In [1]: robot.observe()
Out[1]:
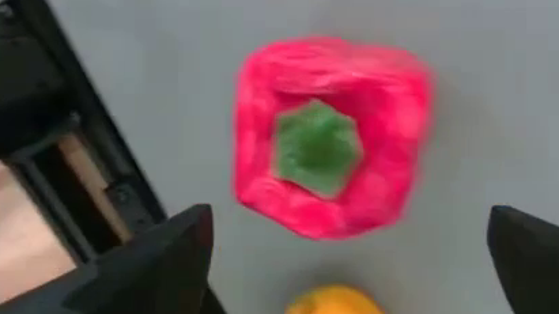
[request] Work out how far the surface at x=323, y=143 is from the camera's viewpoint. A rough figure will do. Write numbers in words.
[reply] Fourteen centimetres.
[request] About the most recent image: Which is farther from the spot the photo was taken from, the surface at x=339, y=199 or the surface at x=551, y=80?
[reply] The surface at x=551, y=80.
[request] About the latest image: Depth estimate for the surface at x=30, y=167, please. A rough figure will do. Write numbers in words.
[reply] Twenty-five centimetres.
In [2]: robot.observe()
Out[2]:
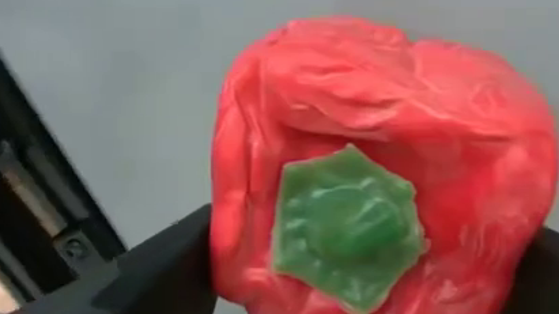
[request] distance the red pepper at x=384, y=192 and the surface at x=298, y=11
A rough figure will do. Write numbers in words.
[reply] Eight centimetres.
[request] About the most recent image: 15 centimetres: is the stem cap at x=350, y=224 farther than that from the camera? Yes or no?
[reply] No.
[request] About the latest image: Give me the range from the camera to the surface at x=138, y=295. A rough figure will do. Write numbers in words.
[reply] Seven centimetres.
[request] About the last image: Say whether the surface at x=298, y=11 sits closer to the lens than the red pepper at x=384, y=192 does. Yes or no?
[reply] No.
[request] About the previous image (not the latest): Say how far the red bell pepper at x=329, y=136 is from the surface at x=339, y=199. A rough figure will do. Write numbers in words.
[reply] Two centimetres.
